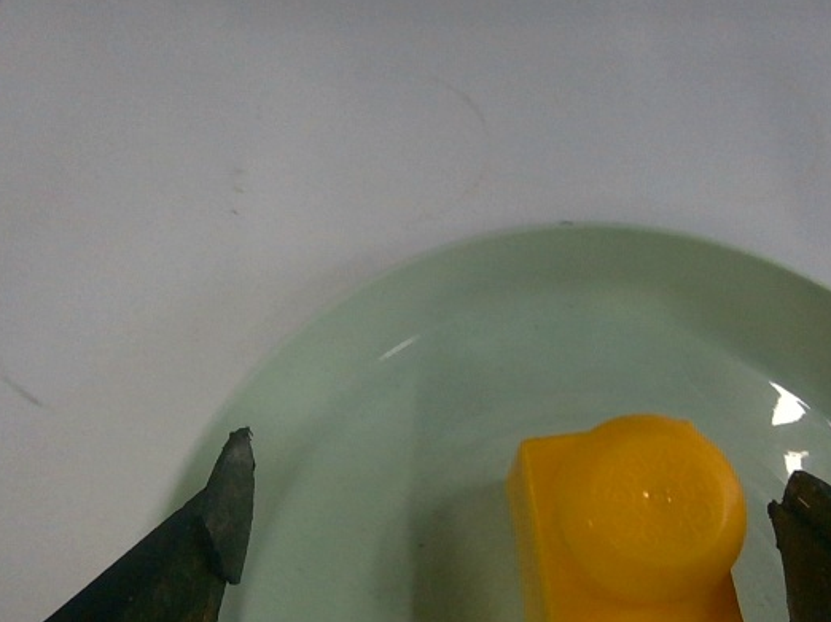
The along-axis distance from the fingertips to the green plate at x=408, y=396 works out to 2 in.
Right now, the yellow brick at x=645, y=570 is 1 in from the gripper tips.
